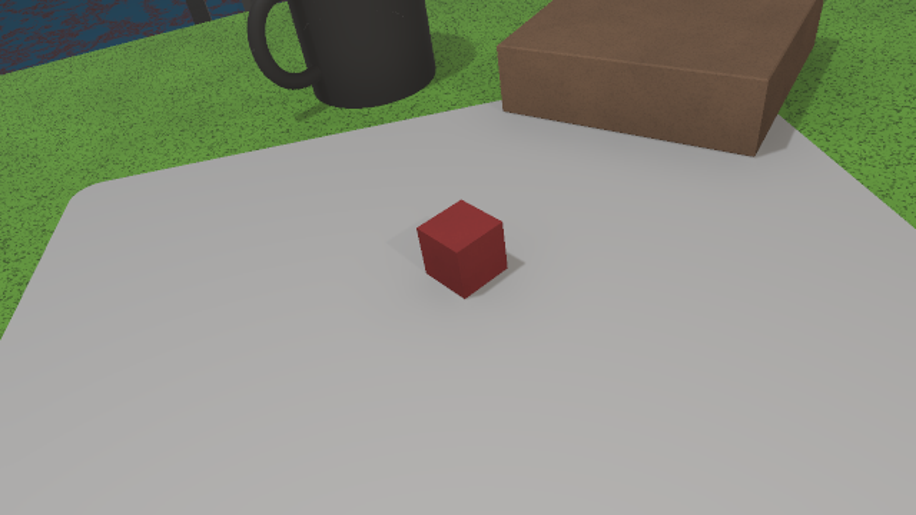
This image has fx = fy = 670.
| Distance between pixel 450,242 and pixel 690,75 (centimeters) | 14.6 centimeters |
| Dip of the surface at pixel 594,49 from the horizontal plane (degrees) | 1° |
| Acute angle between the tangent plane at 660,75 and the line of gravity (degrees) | 1° |
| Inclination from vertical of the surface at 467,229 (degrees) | 90° |
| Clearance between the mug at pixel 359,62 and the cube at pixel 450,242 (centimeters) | 15.7 centimeters |
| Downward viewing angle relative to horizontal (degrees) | 40° |
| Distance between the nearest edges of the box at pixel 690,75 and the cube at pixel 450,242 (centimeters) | 11.1 centimeters |
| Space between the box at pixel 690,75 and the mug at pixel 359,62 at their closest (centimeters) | 6.6 centimeters |
